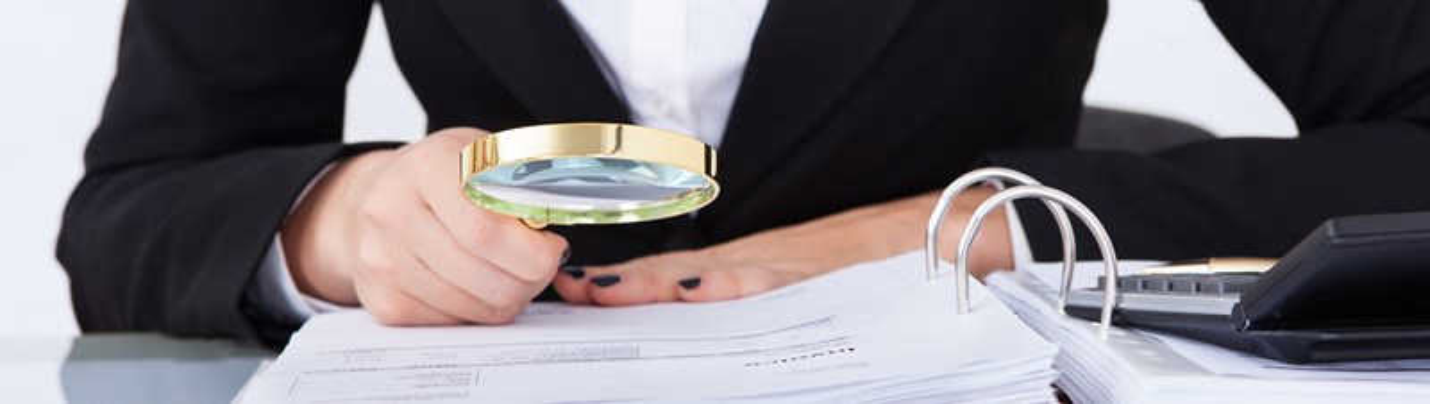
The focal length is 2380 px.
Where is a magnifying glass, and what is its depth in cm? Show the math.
Pixel: (588, 174)
Opposite edges: (462, 172), (714, 174)
Size in pixels = sqrt((714 - 462)^2 + (174 - 172)^2) = 252 px
Actual size: about 9.7 cm
Distance from the camera = focal length * actual size / size in pixels = 2380 * 9.7 / 252 = 91.6 cm
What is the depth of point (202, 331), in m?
1.275
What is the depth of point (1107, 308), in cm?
95.2
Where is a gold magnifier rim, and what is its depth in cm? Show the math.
Pixel: (590, 147)
Opposite edges: (462, 163), (714, 168)
Size in pixels = sqrt((714 - 462)^2 + (168 - 163)^2) = 252 px
Actual size: about 9.3 cm
Distance from the camera = focal length * actual size / size in pixels = 2380 * 9.3 / 252 = 87.8 cm
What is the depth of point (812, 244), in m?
1.323
